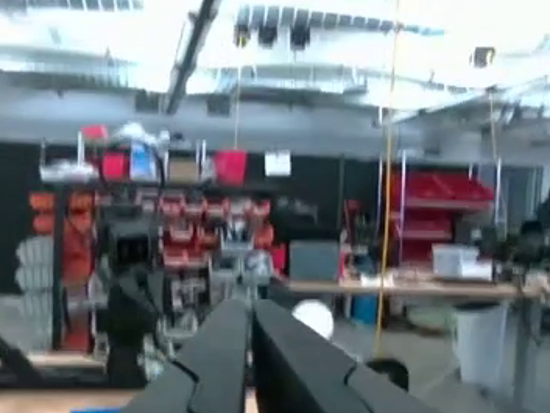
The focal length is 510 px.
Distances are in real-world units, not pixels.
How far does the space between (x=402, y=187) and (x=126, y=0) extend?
2.56m

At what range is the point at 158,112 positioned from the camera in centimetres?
442.3

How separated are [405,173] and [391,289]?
2167 mm

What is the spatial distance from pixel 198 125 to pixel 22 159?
1553 millimetres

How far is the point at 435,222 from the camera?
4.28 m

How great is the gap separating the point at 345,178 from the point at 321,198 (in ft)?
0.91

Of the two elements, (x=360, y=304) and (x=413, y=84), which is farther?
(x=413, y=84)

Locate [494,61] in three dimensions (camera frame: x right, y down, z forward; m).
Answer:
(1.760, -1.174, 4.509)

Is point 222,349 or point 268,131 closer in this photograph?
point 222,349

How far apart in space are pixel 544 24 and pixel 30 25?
398.7 centimetres

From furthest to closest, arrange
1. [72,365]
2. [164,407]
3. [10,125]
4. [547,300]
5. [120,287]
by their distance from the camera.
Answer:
[10,125] → [547,300] → [72,365] → [120,287] → [164,407]

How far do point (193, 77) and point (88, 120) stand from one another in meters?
1.01

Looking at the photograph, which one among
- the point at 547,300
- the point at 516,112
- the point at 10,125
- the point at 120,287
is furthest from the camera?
the point at 516,112

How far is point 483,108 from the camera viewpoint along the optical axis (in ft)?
16.48

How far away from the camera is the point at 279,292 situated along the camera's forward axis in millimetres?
2348

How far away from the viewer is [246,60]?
445.2cm

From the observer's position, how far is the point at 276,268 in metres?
2.42

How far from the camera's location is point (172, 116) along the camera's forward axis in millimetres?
4445

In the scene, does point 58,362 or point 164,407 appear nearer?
point 164,407

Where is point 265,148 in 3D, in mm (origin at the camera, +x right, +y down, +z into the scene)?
(-101, -513, 4623)

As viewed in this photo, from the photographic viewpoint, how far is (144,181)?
7.466ft

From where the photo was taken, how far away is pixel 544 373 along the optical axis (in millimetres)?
3428

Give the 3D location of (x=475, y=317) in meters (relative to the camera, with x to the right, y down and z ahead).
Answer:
(1.204, 0.679, 3.264)
